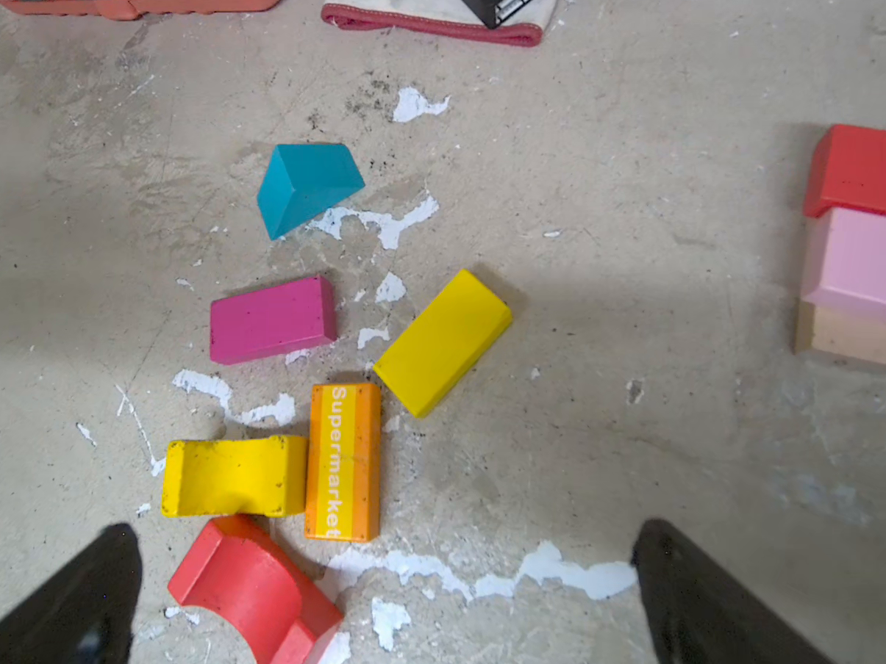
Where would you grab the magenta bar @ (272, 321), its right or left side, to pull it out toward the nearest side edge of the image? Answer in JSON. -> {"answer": "left"}
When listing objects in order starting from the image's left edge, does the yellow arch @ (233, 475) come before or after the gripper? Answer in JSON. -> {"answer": "before"}
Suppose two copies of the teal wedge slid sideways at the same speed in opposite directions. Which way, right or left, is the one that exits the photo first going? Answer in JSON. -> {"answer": "left"}
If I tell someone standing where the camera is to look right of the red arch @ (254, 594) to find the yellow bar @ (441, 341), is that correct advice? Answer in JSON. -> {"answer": "yes"}
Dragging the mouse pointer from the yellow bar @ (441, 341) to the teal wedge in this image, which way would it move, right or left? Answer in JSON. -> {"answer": "left"}
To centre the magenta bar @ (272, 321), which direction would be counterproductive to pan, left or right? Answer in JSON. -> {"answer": "right"}
